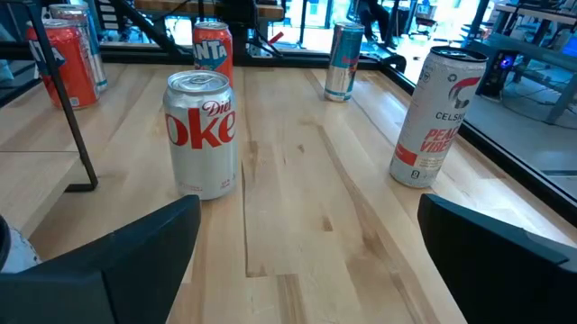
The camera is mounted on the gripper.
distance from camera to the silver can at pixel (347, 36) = 50.7 centimetres
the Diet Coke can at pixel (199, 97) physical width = 6.0 centimetres
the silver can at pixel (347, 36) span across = 4.8 centimetres
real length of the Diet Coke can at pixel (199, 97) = 13.0 centimetres
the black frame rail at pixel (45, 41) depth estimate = 24.5 centimetres
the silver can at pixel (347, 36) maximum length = 13.7 centimetres
